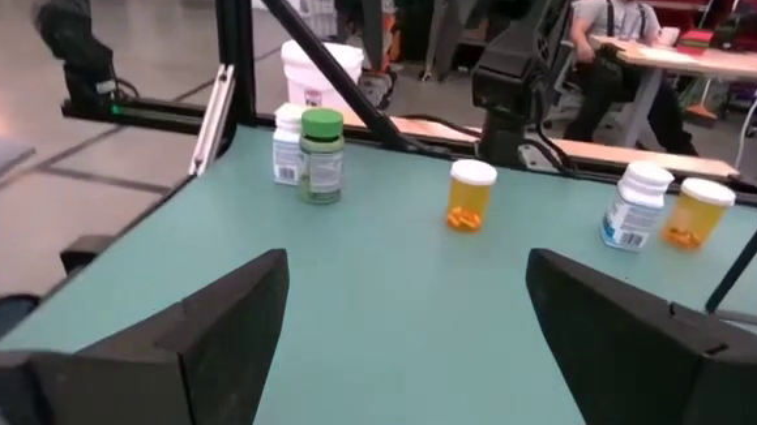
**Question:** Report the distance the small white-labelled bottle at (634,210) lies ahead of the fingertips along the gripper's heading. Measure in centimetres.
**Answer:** 28.6 centimetres

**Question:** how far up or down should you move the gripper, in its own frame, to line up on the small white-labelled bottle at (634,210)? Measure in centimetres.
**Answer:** Down by 10.6 centimetres

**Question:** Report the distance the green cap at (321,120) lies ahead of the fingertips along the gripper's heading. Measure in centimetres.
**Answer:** 33.0 centimetres

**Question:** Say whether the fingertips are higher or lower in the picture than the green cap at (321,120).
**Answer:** Lower

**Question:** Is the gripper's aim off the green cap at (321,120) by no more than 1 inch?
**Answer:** No

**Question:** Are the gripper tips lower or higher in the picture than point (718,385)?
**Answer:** Higher

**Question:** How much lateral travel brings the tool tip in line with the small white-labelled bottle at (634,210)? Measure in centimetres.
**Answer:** Right by 25.3 centimetres

